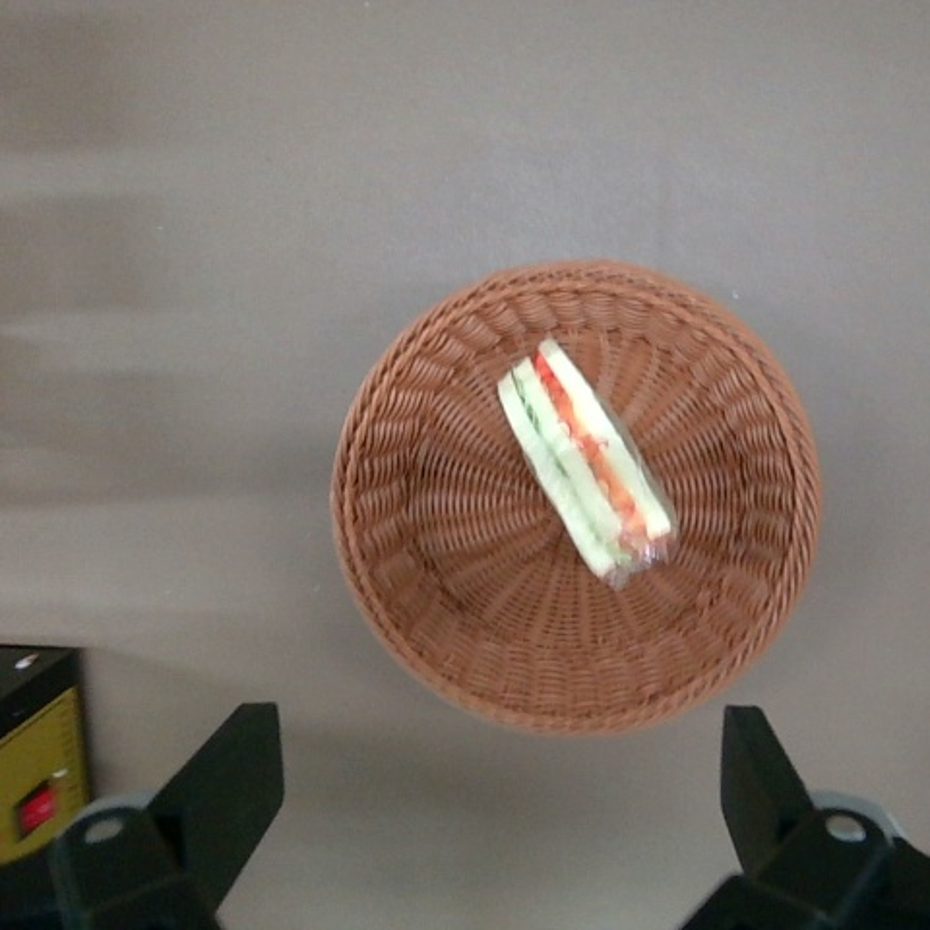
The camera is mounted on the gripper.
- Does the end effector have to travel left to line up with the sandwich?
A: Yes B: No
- B
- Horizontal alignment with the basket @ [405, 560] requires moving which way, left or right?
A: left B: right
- A
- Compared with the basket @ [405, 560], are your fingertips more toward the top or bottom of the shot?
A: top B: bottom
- B
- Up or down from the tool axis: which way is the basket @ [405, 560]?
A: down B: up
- A
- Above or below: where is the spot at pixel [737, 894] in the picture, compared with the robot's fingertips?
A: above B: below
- B
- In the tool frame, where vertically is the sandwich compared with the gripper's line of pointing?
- Up 0.8 in
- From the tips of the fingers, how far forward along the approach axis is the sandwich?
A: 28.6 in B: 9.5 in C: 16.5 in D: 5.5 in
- B
